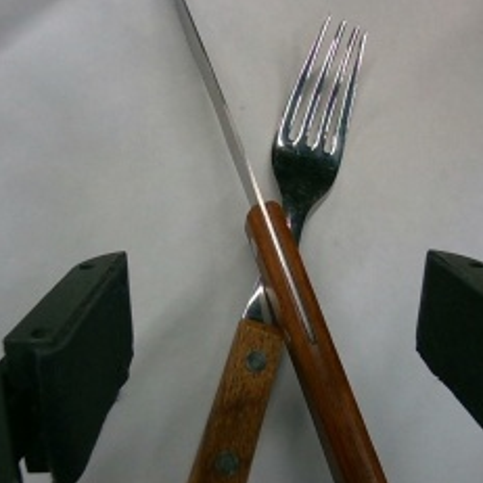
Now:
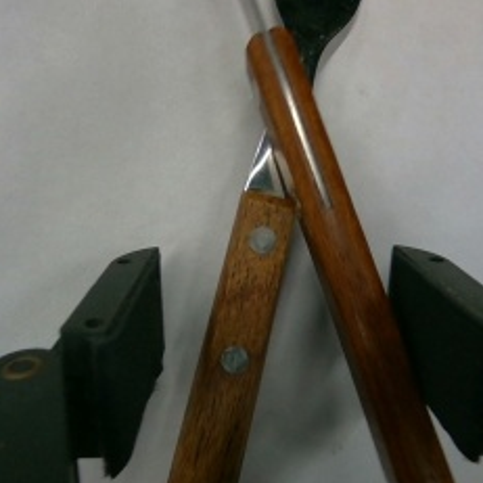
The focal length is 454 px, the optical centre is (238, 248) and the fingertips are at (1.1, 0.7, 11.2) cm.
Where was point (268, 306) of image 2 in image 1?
[257, 417]
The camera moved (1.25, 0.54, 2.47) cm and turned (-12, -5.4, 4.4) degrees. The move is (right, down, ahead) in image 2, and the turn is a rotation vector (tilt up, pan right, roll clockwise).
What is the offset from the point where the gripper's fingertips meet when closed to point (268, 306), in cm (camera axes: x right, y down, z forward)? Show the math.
Match in image 1: (257, 417)
Lens distortion: small
Without the rotation = (257, 417) rotated by (12, 5.4, -4.4) degrees = (307, 313)
Disparity in x = 307 - 268 = 39 px
Pixels from centre = 307 - 238 = 69 px
Depth = (focal length · move right - pixels from centre · move ahead) / disparity = (454 · 1.25 - 69 · 2.47) / 39 = (567.5 - 170.43) / 39 = 397.07 / 39 = 10.2 cm
Right of the camera = (x - centre x) · depth / focal length = (268 - 238) · 10.2 / 454 = 0.7 cm
Down from the camera = (y - centre y) · depth / focal length = (306 - 248) · 10.2 / 454 = 1.3 cm
From the fingertips = (right, down, depth) - fingertips = (0.7, 1.3, 10.2) - (1.1, 0.7, 11.2) = (-0.4, 0.6, -1.0) cm
Between the fingers? yes
